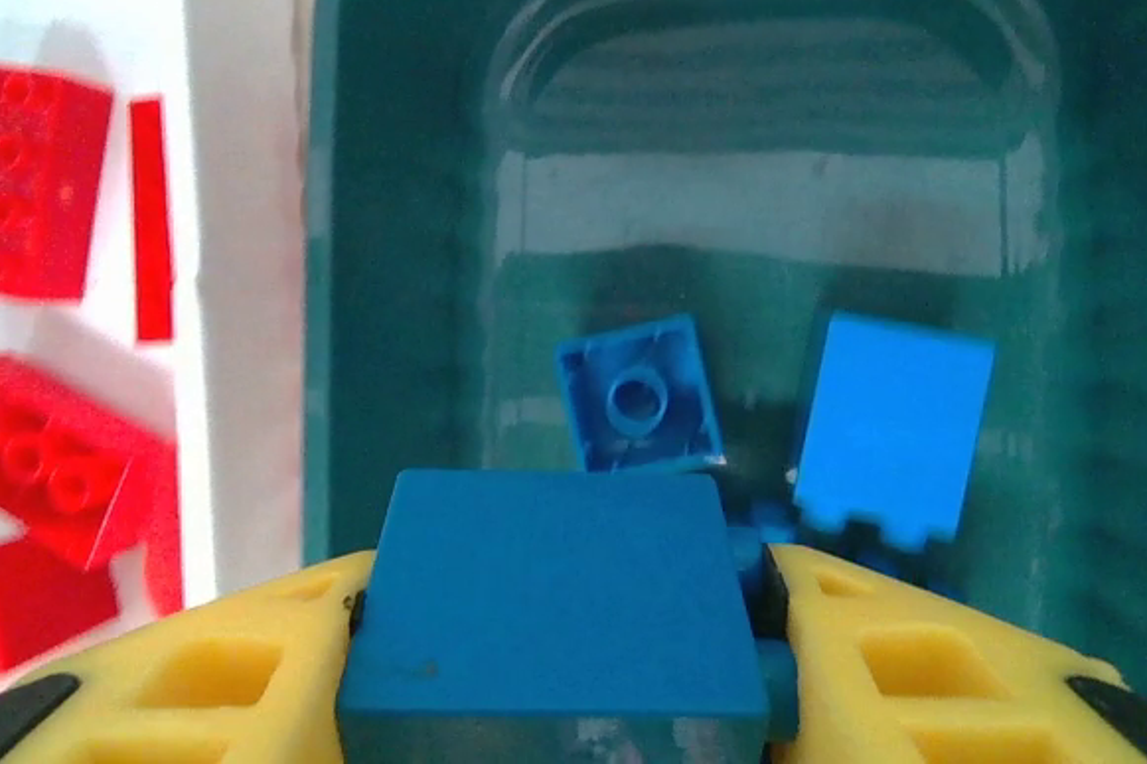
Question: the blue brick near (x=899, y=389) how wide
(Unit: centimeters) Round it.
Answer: Approximately 3cm

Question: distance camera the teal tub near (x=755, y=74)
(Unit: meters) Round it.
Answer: Approximately 0.19m

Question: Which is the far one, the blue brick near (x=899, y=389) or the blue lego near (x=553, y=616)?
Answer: The blue brick

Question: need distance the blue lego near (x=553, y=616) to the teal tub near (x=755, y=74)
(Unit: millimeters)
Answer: Approximately 152mm

